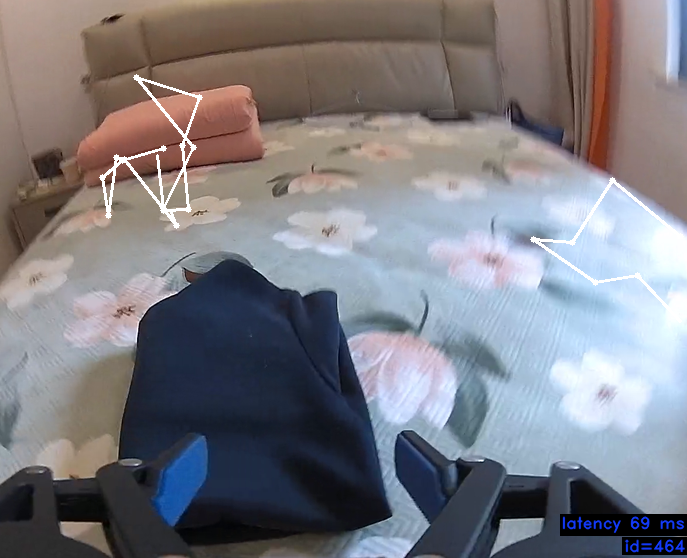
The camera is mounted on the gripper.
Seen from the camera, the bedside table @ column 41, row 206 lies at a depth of 1.66 m.
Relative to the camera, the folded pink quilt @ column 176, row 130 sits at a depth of 1.27 m.
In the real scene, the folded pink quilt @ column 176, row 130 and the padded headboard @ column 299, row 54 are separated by 0.76 m, point to point.
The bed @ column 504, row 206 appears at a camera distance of 0.96 m.
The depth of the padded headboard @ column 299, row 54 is 1.72 m.
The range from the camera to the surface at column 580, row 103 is 1.92 m.
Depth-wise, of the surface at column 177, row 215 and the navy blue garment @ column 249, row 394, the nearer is the navy blue garment @ column 249, row 394.
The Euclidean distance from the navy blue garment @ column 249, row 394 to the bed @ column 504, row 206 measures 0.79 m.
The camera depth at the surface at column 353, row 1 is 1.67 m.
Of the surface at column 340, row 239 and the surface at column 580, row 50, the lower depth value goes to the surface at column 340, row 239.
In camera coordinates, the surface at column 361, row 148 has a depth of 1.40 m.
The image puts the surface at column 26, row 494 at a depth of 0.06 m.
